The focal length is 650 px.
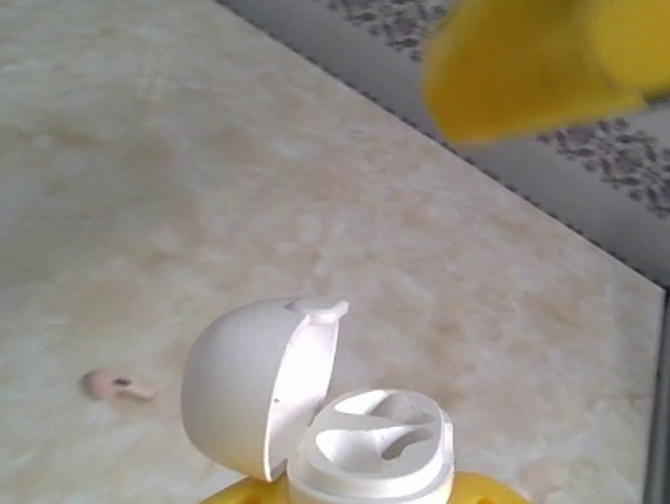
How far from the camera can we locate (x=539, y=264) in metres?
0.609

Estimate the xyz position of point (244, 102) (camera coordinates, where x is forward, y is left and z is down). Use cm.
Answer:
(62.3, 8.5, -14.0)

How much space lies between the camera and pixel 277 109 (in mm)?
639

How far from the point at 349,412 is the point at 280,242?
40.5cm

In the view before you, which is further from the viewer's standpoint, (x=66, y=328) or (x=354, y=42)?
(x=354, y=42)

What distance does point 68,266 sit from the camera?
1.300 feet

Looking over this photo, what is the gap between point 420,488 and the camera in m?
0.074

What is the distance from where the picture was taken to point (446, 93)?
146mm

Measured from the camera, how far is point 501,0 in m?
0.150

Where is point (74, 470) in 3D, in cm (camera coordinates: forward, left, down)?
(30.5, 12.3, 10.3)

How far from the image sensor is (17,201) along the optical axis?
1.376 feet

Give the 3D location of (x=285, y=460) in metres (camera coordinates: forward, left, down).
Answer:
(0.081, 0.006, 0.026)

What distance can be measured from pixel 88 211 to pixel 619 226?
0.578 meters

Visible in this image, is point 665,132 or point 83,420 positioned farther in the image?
point 665,132

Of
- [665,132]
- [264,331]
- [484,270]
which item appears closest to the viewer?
[264,331]

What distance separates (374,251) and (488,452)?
18.6 cm

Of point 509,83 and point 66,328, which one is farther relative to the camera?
point 66,328

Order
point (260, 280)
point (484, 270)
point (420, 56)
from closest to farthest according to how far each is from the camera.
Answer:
point (260, 280) → point (484, 270) → point (420, 56)

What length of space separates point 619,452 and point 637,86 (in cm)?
43.0

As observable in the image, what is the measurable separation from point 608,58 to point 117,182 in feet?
1.388

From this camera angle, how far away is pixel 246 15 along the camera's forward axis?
848 mm

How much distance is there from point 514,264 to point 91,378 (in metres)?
0.390

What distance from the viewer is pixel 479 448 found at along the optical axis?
409 millimetres
